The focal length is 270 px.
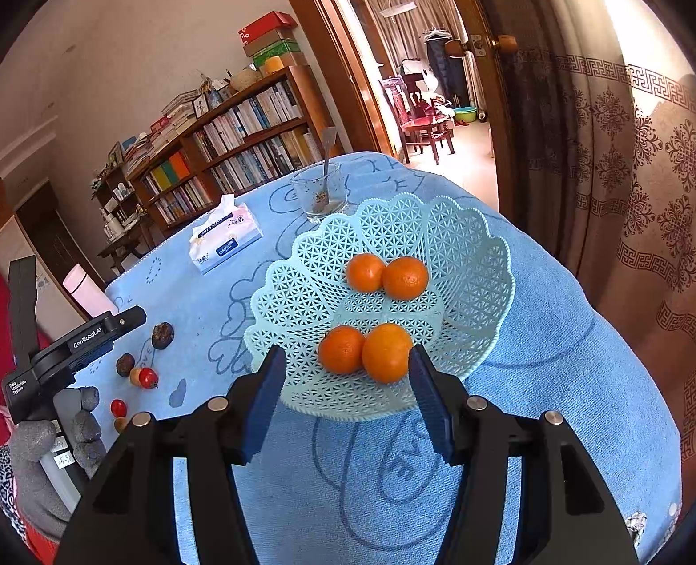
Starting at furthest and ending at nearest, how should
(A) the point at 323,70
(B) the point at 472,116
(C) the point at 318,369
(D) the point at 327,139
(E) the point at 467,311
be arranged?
(B) the point at 472,116
(A) the point at 323,70
(D) the point at 327,139
(C) the point at 318,369
(E) the point at 467,311

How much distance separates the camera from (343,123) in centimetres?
125.8

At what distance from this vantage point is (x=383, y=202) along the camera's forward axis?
26.9 centimetres

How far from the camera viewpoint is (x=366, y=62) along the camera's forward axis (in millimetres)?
1848

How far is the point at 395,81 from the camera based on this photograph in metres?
2.230

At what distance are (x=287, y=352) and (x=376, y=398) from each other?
0.090 metres

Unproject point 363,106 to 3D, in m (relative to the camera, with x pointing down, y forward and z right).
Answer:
(-0.887, 1.172, 0.079)

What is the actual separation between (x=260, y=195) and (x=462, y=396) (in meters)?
0.552

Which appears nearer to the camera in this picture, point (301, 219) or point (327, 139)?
point (327, 139)

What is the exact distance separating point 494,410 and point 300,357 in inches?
6.98

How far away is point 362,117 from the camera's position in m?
1.213

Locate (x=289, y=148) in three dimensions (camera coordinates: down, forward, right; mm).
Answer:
(-680, 1249, -296)

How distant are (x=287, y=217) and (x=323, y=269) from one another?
0.217 metres

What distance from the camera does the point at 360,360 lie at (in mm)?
196

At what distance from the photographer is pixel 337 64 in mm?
1029

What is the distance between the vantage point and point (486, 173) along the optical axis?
201.8 centimetres

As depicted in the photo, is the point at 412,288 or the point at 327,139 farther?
the point at 327,139

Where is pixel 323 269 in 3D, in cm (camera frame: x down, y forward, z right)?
(-1.3, 28.4, -2.5)

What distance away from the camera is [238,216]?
16.68 inches

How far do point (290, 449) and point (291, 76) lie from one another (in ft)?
4.144

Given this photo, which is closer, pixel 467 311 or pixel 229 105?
pixel 467 311

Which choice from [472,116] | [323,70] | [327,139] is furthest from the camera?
[472,116]

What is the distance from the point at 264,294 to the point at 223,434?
0.632 ft
